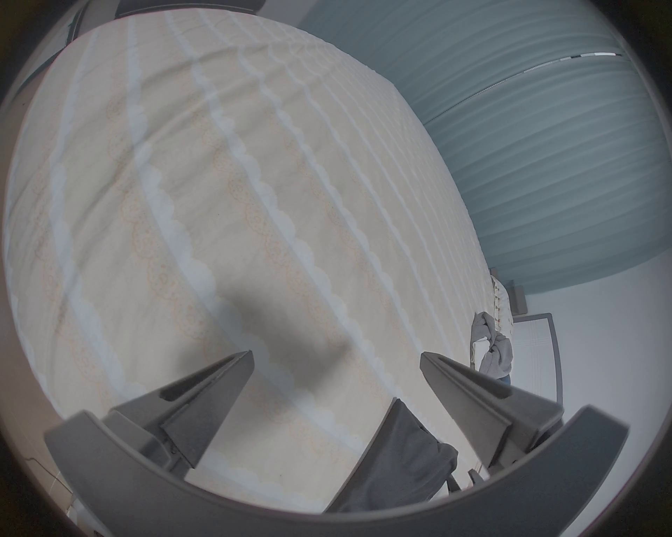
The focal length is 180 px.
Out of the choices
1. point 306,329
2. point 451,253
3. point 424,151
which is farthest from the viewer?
point 424,151

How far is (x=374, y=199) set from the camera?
24.1 centimetres

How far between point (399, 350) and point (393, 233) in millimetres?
158

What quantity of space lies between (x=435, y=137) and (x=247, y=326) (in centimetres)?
158.0

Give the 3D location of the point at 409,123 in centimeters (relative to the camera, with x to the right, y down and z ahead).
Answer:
(30.5, -59.6, 58.7)

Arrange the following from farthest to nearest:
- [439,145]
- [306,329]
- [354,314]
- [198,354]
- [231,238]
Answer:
[439,145] → [354,314] → [306,329] → [231,238] → [198,354]

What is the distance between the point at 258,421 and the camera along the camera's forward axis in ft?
0.313

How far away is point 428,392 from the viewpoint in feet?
0.770

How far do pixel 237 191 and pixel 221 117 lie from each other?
8.8 centimetres

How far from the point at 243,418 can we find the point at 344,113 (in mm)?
412

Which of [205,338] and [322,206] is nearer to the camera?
[205,338]

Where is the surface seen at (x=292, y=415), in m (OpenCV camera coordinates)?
(-0.032, 0.110, 0.112)

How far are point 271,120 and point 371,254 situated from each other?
0.621 ft

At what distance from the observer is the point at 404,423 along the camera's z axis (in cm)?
17.3

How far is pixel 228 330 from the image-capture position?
0.335ft

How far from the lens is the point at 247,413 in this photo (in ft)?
0.306

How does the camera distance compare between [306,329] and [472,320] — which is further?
[472,320]

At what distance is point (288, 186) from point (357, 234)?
90mm

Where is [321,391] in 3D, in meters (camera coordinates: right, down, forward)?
(-0.011, 0.101, 0.132)

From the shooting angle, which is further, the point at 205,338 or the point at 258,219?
the point at 258,219

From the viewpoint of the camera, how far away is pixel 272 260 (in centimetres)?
13.3

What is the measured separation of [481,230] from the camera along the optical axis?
1.219 meters

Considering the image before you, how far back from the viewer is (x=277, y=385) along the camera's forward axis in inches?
4.40
